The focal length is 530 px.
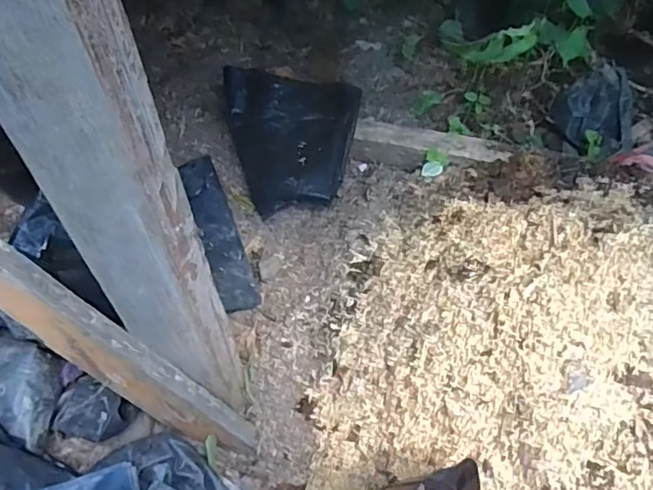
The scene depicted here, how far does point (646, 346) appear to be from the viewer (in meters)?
0.501

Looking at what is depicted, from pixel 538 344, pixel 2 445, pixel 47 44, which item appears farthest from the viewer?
pixel 2 445

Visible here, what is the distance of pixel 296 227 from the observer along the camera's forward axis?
0.813m

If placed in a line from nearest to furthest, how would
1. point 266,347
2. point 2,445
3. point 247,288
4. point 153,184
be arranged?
point 153,184
point 2,445
point 266,347
point 247,288

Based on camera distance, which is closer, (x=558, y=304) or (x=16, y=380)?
(x=558, y=304)

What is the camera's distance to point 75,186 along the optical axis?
1.209 feet

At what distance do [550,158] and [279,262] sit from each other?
45.3 cm

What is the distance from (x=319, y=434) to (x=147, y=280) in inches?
11.35

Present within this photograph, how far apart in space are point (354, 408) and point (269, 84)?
51.9 cm

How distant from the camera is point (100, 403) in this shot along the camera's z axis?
0.636 m

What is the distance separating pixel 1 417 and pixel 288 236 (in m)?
0.424

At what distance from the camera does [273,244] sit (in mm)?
796

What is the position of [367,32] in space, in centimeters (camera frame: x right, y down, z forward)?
(9.0, -46.5, 116.6)

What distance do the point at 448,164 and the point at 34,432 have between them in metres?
0.668

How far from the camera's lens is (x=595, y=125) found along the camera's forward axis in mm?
1008

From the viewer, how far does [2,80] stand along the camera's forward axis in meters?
0.309

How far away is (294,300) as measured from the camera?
716 mm

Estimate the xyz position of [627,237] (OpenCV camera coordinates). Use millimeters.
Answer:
(294, -7, 523)

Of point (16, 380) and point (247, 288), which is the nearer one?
point (16, 380)

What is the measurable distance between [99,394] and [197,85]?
53.3cm

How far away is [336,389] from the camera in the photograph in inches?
25.15

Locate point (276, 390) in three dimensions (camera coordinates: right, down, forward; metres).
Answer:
(-0.059, 0.173, 0.631)

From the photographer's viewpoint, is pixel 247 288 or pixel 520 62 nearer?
pixel 247 288
